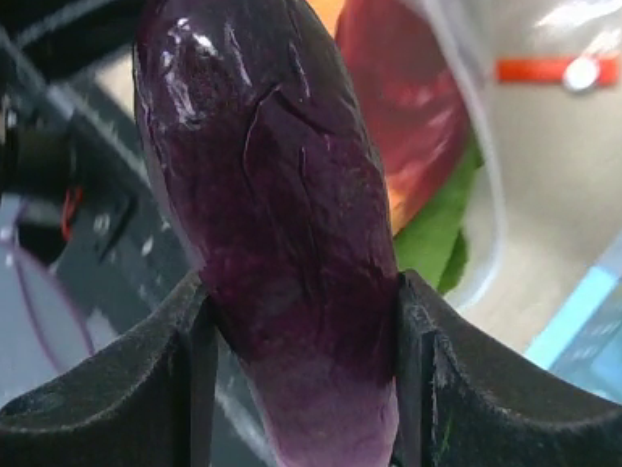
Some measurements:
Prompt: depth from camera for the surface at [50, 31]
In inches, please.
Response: Roughly 6.8 in.

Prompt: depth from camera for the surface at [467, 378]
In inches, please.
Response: Roughly 3.2 in.

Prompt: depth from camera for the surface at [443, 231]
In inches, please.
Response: Roughly 9.9 in.

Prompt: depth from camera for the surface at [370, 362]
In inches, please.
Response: Roughly 5.2 in.

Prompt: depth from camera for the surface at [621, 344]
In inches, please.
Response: Roughly 12.1 in.

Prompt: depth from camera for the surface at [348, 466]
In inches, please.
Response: Roughly 5.9 in.

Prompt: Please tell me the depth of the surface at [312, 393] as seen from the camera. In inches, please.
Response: Roughly 5.3 in.

